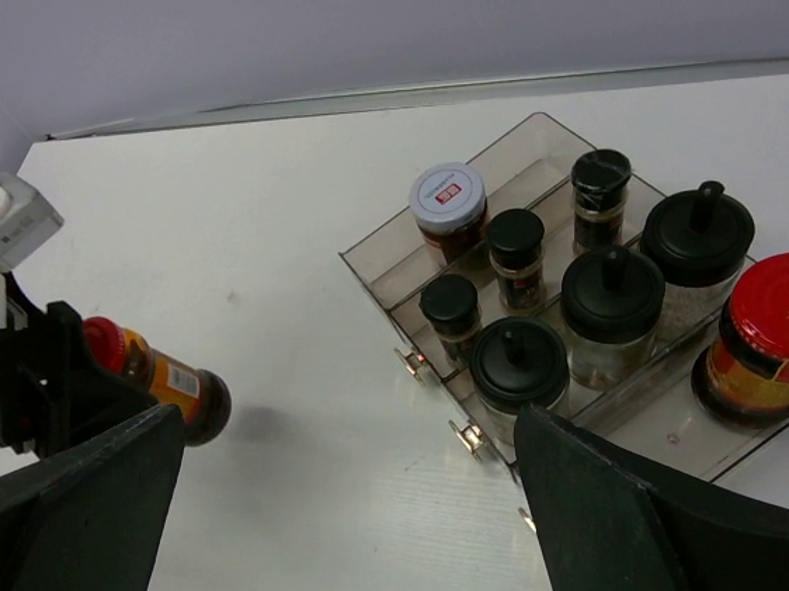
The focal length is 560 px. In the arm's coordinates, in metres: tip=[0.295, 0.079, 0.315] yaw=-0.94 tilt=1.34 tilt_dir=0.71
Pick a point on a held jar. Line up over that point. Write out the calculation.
Held jar: at (163, 383)
Spot straight below the gripper: (488, 541)
Offset right in the image ≈ -0.204 m
Offset up in the image ≈ 0.101 m
Image right, in the arm's axes = (cos(yaw), sin(yaw)) = (cos(-0.94), sin(-0.94)) = (0.590, -0.808)
Image up, in the arm's axes = (-sin(yaw), cos(yaw)) = (0.808, 0.590)
Move = offset right × image right + offset up × image up = -0.204 × (0.590, -0.808) + 0.101 × (0.808, 0.590) = (-0.039, 0.224) m
Goal = tip + move = (0.295, 0.079) + (-0.039, 0.224) = (0.256, 0.303) m
Length of the move = √((-0.039)² + 0.224²) = 0.227 m
Lined up to begin with (within 0.02 m)? 0.227 ≥ 0.02, so no
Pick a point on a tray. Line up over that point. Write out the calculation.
Tray: at (365, 267)
Spot straight below the gripper: (488, 541)
Offset right in the image ≈ -0.086 m
Offset up in the image ≈ 0.250 m
Image right, in the arm's axes = (cos(yaw), sin(yaw)) = (cos(-0.94), sin(-0.94)) = (0.590, -0.808)
Image up, in the arm's axes = (-sin(yaw), cos(yaw)) = (0.808, 0.590)
Move = offset right × image right + offset up × image up = -0.086 × (0.590, -0.808) + 0.250 × (0.808, 0.590) = (0.151, 0.217) m
Goal = tip + move = (0.295, 0.079) + (0.151, 0.217) = (0.446, 0.296) m
Length of the move = √(0.151² + 0.217²) = 0.264 m
Lined up to begin with (within 0.02 m)? 0.264 ≥ 0.02, so no
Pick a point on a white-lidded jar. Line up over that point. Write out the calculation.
White-lidded jar: at (447, 197)
Spot straight below the gripper: (488, 541)
Offset right in the image ≈ 0.006 m (measured parallel to the ground, though from here the point appears left of the landing spot)
Offset up in the image ≈ 0.249 m
Image right, in the arm's axes = (cos(yaw), sin(yaw)) = (cos(-0.94), sin(-0.94)) = (0.590, -0.808)
Image up, in the arm's axes = (-sin(yaw), cos(yaw)) = (0.808, 0.590)
Move = offset right × image right + offset up × image up = 0.006 × (0.590, -0.808) + 0.249 × (0.808, 0.590) = (0.205, 0.142) m
Goal = tip + move = (0.295, 0.079) + (0.205, 0.142) = (0.500, 0.221) m
Length of the move = √(0.205² + 0.142²) = 0.249 m
Lined up to begin with (within 0.02 m)? 0.249 ≥ 0.02, so no
